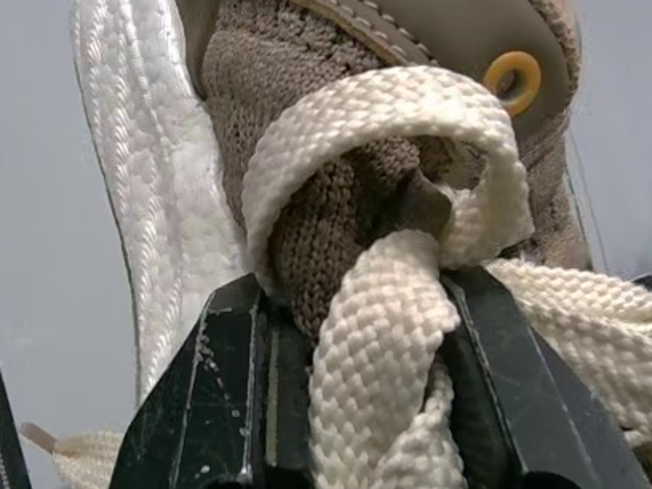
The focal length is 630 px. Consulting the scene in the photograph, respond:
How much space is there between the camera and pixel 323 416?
0.063m

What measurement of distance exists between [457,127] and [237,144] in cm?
3.6

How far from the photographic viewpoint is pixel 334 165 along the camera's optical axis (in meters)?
0.072

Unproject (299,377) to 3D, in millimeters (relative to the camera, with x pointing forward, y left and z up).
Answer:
(68, 3, -14)

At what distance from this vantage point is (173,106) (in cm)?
11.0

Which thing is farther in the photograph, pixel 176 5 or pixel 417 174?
pixel 176 5

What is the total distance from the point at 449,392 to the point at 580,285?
0.033 metres

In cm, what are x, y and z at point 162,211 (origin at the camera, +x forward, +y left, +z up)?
(11.3, 3.0, 0.6)

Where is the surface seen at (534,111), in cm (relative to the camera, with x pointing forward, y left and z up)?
(8.8, -2.9, 1.9)

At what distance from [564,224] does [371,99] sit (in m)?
0.055

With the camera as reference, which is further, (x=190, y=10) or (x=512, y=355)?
(x=190, y=10)

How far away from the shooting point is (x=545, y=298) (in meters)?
0.085

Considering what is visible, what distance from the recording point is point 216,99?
9.5 cm

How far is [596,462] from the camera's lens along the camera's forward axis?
5.8 cm

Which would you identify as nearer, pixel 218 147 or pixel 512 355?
pixel 512 355

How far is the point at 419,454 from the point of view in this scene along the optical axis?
62mm

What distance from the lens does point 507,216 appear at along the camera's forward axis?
7.5 cm

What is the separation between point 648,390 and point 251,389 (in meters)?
0.045

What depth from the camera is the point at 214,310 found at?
7.2 centimetres

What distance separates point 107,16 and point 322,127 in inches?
3.08
